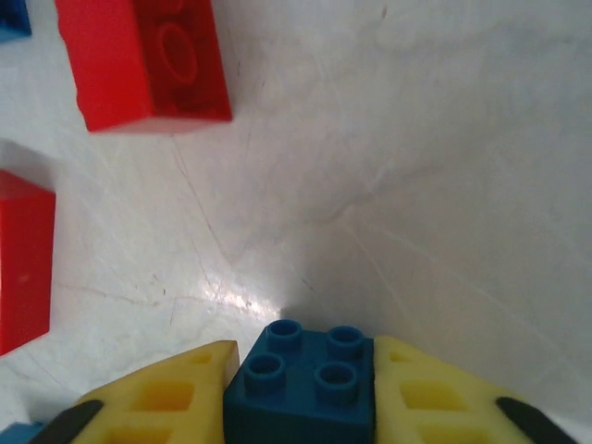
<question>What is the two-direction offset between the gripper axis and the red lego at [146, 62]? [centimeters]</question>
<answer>left: 3.0cm and up: 6.9cm</answer>
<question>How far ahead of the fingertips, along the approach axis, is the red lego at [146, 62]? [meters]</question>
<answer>roughly 0.010m</answer>
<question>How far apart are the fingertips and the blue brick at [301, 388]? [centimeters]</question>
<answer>roughly 1.8cm</answer>
